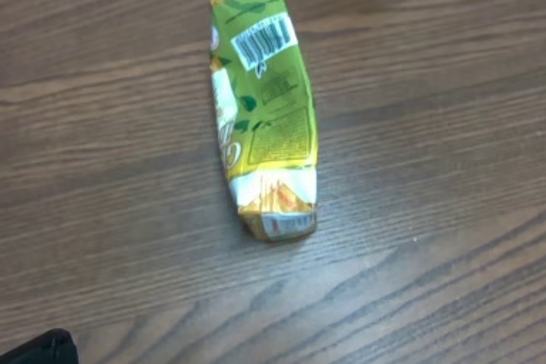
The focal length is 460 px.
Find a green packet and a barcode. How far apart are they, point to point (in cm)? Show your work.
Green packet: pixel (261, 84), depth ≈ 23.9 cm
Barcode: pixel (268, 36), depth ≈ 23.9 cm
Gap across the image ≈ 2.5 cm
Depth gap = 23.9 − 23.9 = 0.0 cm
Distance = √(gap across the image² + depth gap²) = √(2.5² + 0.0²) = 2.5 cm
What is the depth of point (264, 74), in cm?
23.9
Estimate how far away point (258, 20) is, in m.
0.24
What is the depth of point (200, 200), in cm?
27.6
